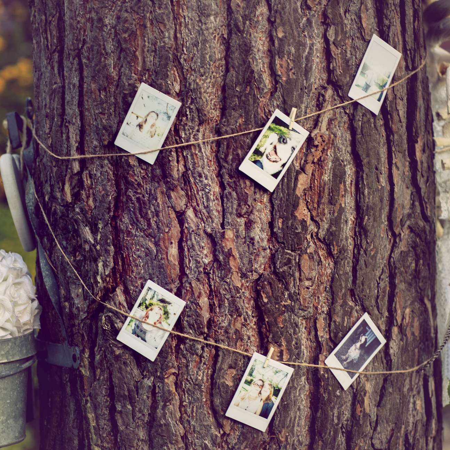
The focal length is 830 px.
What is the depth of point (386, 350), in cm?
108.7
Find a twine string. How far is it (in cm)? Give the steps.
Pixel: (206, 340)
Opposite edges: (51, 236), (412, 371)
Size in pixels = √((412 - 51)² + (371 - 236)²) = 385 px
Physical size ≈ 49.5 cm
Distance = focal length · physical size / size in pixels = 830 · 49.5 / 385 = 106.7 cm
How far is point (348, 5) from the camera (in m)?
1.031
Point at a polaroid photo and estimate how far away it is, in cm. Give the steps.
Pixel: (273, 151)
Opposite edges: (255, 180), (289, 120)
Size in pixels = √((289 - 255)² + (180 - 120)²) = 69 px
Physical size ≈ 8.5 cm
Distance = focal length · physical size / size in pixels = 830 · 8.5 / 69 = 102.2 cm
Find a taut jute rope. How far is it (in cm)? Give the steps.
Pixel: (213, 139)
Opposite edges: (52, 156), (425, 63)
Size in pixels = √((425 - 52)² + (156 - 63)²) = 384 px
Physical size ≈ 46.7 cm
Distance = focal length · physical size / size in pixels = 830 · 46.7 / 384 = 100.9 cm
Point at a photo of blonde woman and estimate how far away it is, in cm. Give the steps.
Pixel: (259, 392)
Opposite edges: (243, 422), (274, 361)
Size in pixels = √((274 - 243)² + (422 - 361)²) = 68 px
Physical size ≈ 8.5 cm
Distance = focal length · physical size / size in pixels = 830 · 8.5 / 68 = 103.8 cm
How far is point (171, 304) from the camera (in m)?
1.025
